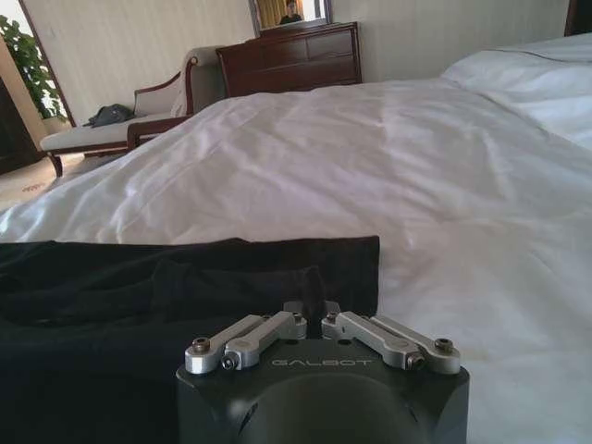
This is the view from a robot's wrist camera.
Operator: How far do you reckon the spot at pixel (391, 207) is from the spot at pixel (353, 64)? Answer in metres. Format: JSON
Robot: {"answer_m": 2.66}
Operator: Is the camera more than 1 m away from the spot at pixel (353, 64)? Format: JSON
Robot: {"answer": true}
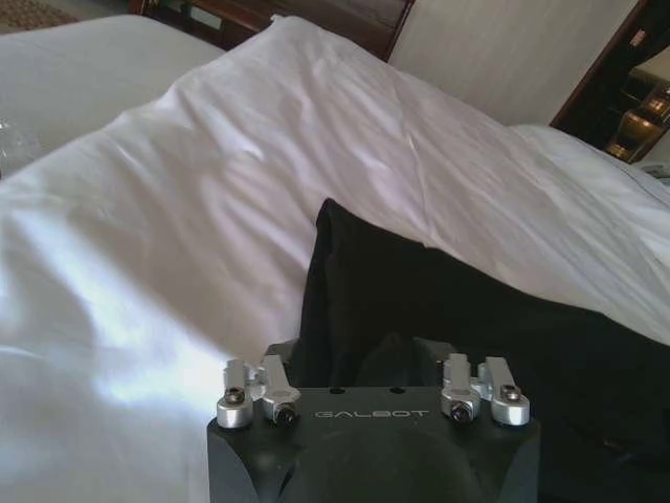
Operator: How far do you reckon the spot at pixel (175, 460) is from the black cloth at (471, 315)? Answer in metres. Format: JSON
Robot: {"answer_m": 0.29}
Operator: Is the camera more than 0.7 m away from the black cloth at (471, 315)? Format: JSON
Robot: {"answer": false}
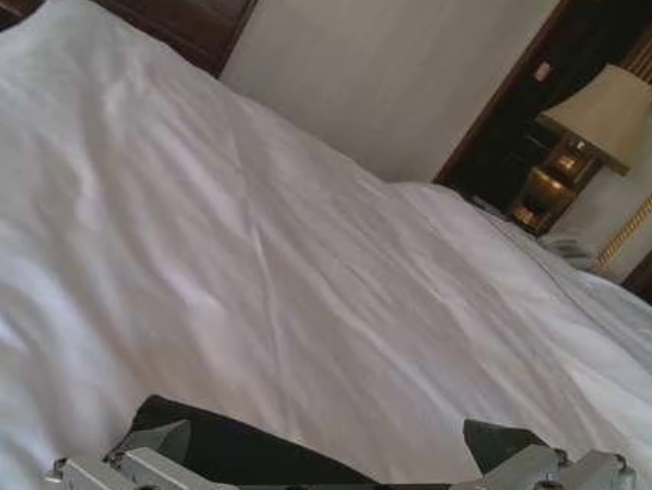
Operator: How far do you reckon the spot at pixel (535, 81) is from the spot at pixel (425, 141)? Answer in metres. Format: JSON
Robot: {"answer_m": 0.72}
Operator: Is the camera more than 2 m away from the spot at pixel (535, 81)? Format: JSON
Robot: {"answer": true}
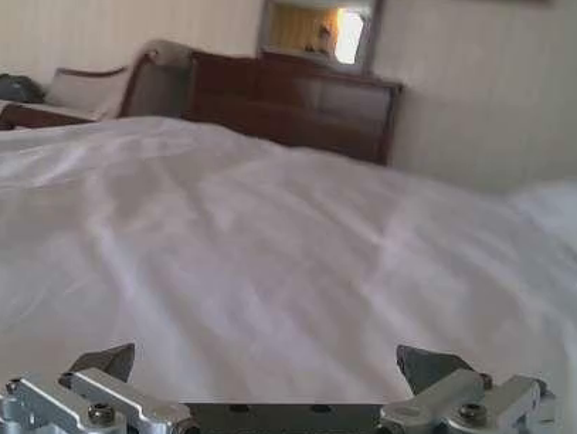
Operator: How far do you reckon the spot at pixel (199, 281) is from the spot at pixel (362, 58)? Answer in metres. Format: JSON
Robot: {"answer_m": 3.01}
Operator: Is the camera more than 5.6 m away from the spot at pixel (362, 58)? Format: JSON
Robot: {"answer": false}
